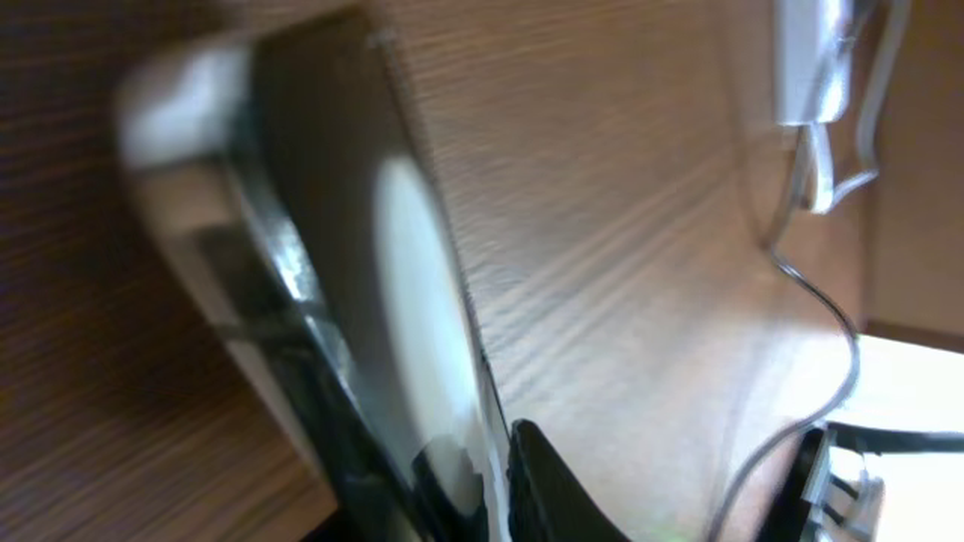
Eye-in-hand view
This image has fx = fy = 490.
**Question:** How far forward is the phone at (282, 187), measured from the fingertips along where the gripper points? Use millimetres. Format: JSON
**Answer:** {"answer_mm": 14}

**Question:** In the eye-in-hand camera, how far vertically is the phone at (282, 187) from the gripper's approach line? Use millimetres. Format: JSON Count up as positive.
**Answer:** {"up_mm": 47}

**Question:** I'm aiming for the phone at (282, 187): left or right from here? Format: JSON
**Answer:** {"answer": "left"}

